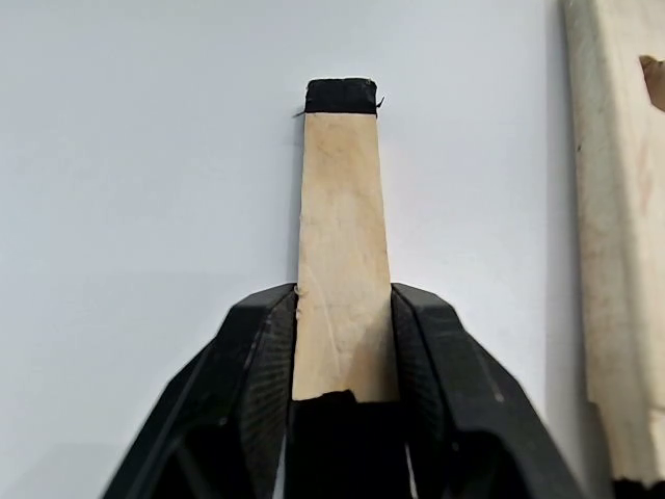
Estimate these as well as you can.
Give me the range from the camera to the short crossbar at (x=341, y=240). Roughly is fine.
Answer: 10cm
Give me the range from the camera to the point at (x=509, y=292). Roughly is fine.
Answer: 10cm
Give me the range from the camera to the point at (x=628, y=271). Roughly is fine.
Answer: 9cm
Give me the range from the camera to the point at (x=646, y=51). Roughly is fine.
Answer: 12cm
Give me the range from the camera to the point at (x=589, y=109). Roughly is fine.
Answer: 12cm
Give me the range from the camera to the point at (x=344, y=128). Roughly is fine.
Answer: 11cm
